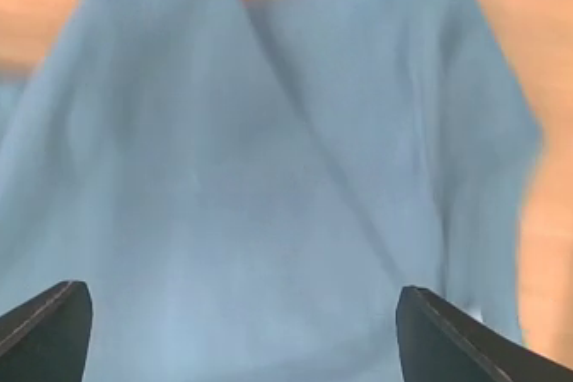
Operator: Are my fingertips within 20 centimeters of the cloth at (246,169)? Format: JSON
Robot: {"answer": true}
